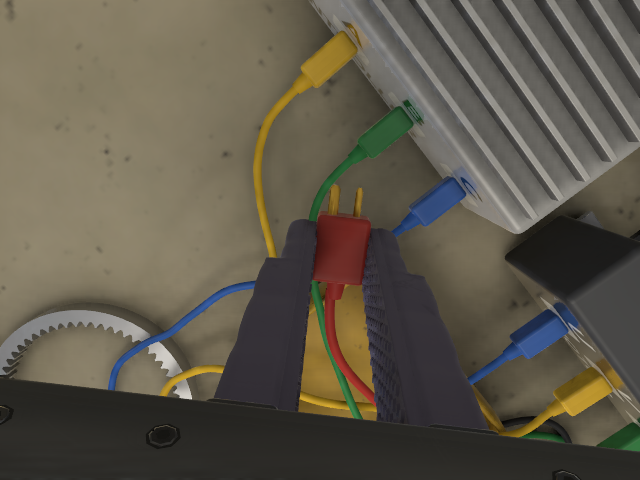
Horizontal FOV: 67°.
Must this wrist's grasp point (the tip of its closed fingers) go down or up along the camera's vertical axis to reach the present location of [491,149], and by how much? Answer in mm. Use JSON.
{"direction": "up", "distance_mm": 43}

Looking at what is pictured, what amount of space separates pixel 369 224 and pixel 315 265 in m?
0.028

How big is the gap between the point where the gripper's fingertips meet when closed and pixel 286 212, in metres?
0.100

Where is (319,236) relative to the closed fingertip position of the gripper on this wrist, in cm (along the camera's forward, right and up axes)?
(-1.2, -0.9, 0.6)

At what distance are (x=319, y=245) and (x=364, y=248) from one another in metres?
0.018

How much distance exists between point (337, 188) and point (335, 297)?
1.81 inches

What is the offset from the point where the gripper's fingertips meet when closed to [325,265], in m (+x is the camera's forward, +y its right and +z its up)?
(-0.010, -0.006, -0.006)

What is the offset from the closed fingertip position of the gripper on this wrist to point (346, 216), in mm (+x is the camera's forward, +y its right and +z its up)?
(-10, 2, 14)

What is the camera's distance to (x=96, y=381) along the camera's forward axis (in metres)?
0.328

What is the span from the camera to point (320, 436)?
0.072m

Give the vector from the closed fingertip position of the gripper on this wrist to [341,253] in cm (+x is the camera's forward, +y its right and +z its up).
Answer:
(-1.1, 0.0, -0.1)

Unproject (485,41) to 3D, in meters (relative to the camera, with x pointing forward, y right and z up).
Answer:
(0.193, 0.066, 0.079)

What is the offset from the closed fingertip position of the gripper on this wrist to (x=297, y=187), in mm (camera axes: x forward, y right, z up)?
(90, -22, 37)

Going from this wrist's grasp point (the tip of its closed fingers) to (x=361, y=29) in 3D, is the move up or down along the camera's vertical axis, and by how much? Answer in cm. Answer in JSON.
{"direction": "up", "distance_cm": 9.2}

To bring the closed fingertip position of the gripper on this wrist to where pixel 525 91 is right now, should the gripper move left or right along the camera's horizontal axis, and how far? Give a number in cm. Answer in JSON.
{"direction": "right", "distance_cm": 7.4}

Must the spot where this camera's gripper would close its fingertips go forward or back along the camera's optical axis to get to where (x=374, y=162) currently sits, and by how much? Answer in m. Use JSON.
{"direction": "forward", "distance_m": 0.086}

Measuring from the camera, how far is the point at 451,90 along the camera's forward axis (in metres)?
0.203

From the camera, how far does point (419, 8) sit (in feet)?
0.627

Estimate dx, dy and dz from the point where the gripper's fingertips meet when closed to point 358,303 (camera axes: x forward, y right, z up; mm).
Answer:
(101, 16, -36)

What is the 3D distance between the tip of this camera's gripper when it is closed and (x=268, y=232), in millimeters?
70
